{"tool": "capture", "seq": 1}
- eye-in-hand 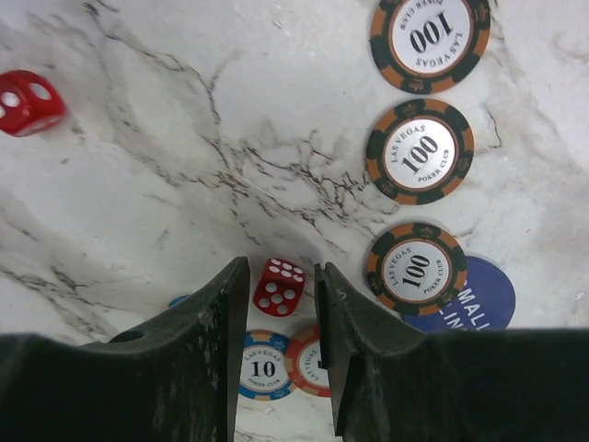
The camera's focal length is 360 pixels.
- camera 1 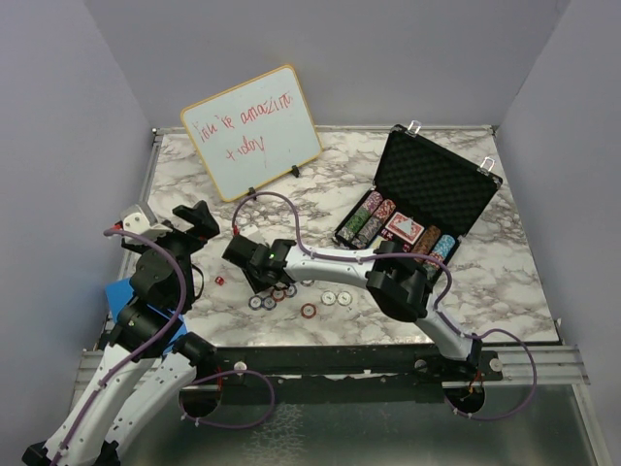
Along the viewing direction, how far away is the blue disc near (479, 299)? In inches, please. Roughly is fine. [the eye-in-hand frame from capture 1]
About 6 in
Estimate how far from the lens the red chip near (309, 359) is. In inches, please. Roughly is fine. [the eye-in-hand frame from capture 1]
About 7 in
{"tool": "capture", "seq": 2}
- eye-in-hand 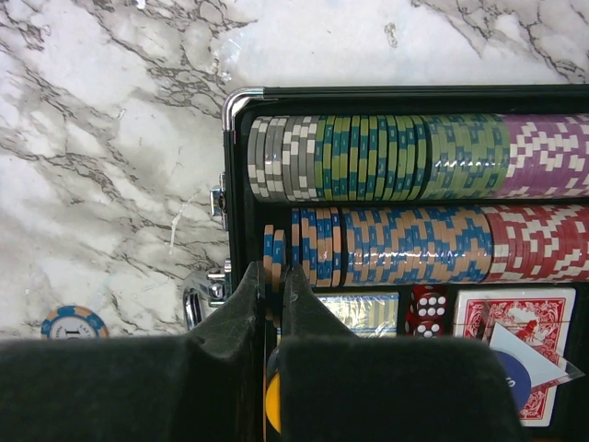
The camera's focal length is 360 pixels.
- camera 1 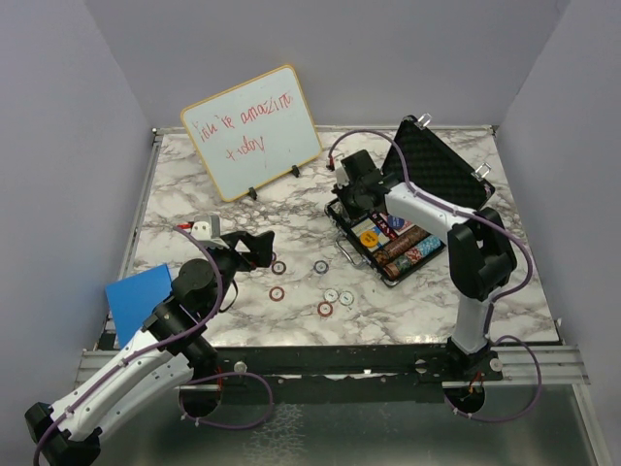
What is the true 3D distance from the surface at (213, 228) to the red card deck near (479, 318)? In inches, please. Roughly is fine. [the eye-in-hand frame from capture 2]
About 6 in
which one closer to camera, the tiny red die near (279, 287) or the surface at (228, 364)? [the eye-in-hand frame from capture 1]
The surface at (228, 364)
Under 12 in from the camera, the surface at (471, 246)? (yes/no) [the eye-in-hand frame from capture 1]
Yes
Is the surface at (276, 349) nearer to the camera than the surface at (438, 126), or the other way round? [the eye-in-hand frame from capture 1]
The surface at (438, 126)
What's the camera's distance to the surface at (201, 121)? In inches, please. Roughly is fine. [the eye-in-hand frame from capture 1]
About 5 in
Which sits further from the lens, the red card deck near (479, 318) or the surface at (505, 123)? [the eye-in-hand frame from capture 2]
The red card deck near (479, 318)
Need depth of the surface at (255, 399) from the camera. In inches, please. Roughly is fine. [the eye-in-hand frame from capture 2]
About 3 in
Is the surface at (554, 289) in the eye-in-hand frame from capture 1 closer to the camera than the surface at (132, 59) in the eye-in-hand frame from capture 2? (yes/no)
Yes
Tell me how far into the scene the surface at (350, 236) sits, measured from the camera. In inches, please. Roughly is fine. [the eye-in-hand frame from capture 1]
About 6 in
